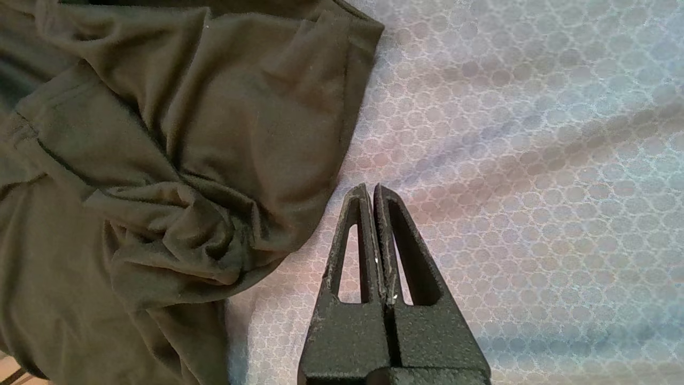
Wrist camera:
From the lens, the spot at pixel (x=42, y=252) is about 26.8 centimeters away.
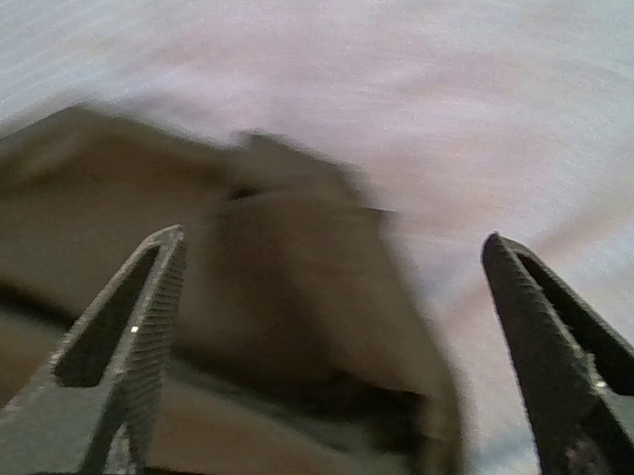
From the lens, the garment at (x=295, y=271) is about 22.2 centimeters away.
